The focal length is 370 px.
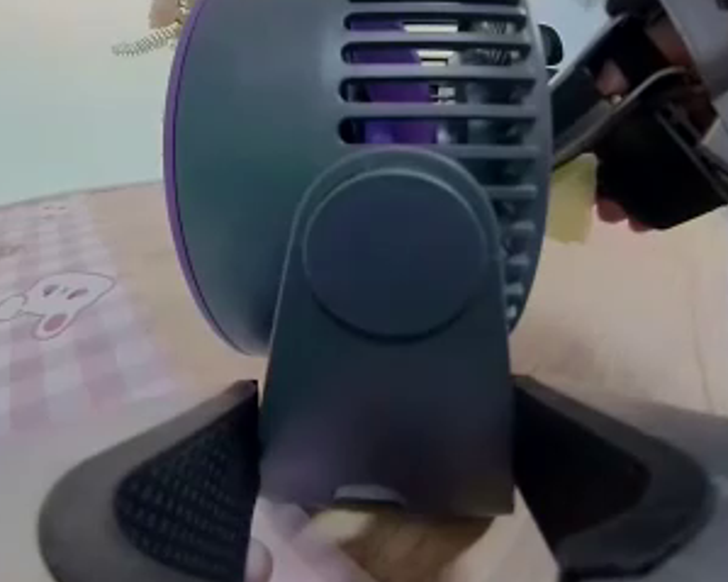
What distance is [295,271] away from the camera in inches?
3.49

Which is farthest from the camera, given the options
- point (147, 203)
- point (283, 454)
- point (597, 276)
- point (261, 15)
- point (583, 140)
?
point (147, 203)

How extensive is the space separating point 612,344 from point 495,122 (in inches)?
7.17

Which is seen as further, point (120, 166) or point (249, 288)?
point (120, 166)

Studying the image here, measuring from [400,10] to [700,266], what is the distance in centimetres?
37.9

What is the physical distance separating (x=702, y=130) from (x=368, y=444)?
20.9cm

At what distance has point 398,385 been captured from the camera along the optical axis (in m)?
0.096

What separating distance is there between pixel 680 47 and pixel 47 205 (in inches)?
25.53

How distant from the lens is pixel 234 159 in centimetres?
9.0

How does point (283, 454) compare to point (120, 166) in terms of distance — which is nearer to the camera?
point (283, 454)

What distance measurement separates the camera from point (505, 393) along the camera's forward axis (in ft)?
0.315

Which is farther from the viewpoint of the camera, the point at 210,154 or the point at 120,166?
the point at 120,166

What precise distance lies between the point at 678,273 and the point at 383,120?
33.6 cm

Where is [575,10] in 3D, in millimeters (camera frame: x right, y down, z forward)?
(1501, -1900, 1830)

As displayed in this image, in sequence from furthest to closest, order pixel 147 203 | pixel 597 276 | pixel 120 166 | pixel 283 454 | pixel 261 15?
pixel 120 166 → pixel 147 203 → pixel 597 276 → pixel 283 454 → pixel 261 15

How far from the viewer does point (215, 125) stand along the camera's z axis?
88mm

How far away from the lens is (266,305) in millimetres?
103

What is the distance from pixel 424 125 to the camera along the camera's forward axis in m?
0.086

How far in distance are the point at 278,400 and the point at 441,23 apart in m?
0.113

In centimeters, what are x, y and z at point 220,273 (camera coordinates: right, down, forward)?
(-4.2, -0.4, 10.5)

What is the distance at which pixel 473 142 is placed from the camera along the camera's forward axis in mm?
87

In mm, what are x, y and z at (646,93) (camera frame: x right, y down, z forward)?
(122, -79, 115)

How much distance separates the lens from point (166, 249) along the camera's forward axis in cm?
30.9
